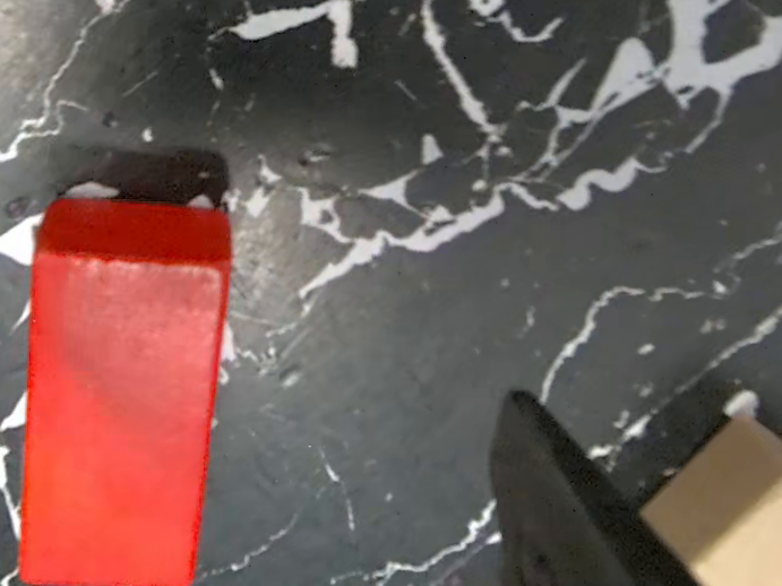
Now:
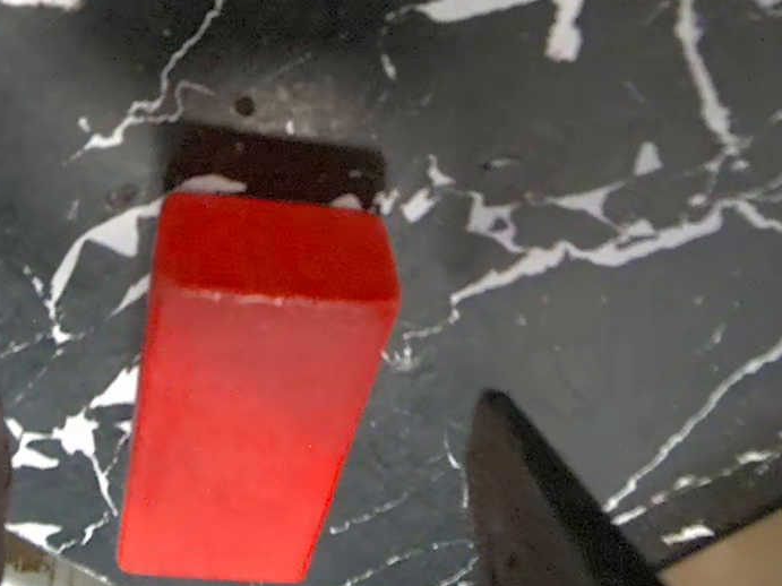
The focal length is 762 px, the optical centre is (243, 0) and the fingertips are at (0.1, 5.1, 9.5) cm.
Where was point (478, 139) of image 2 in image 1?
[295, 139]
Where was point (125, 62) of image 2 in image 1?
[16, 86]
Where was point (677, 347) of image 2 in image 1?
[500, 333]
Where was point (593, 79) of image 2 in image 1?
[372, 82]
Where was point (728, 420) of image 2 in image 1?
[565, 410]
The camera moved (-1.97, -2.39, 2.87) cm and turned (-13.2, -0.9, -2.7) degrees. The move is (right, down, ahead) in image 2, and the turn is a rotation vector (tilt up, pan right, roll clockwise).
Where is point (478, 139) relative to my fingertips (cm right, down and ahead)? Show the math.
Same point in image 1: (295, 139)
Lens distortion: small
Without the rotation = (295, 139) rotated by (13.2, 0.9, 2.7) degrees = (304, -35)
Parallax in x = 304 − 478 = -174 px
Pixels from centre = 304 − 243 = 61 px
Depth = (focal length × move right − pixels from centre × move ahead) ÷ parallax = (762 × (-1.97) − 61 × 2.87) ÷ (-174) = (-1501.14 − 175.07) ÷ (-174) = -1676.21 ÷ (-174) = 9.6 cm
Right of the camera ≈ 3.0 cm
Down from the camera ≈ 1.6 cm
From the fingertips = (right, down, depth) − fingertips = (3.0, 1.6, 9.6) − (0.1, 5.1, 9.5) = (2.9, -3.5, 0.1) cm
Between the fingers? no
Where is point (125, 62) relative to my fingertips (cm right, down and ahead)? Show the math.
Same point in image 1: (16, 86)
Lens distortion: small
Without the rotation = (16, 86) rotated by (13.2, 0.9, 2.7) degrees = (29, -101)
Parallax in y = -101 − 62 = -163 px
Pixels from centre = -101 − 0 = -101 px
Depth = (focal length × move down − pixels from centre × move ahead) ÷ parallax = (762 × (-2.39) − (-101) × 2.87) ÷ (-163) = (-1821.18 − (-289.87)) ÷ (-163) = -1531.31 ÷ (-163) = 9.4 cm
Right of the camera = (x − centre x) × depth ÷ focal length = (125 − 243) × 9.4 ÷ 762 = -1.5 cm
Down from the camera = (y − centre y) × depth ÷ focal length = (62 − 0) × 9.4 ÷ 762 = 0.8 cm
From the fingertips = (right, down, depth) − fingertips = (-1.5, 0.8, 9.4) − (0.1, 5.1, 9.5) = (-1.6, -4.3, -0.1) cm
Between the fingers? no
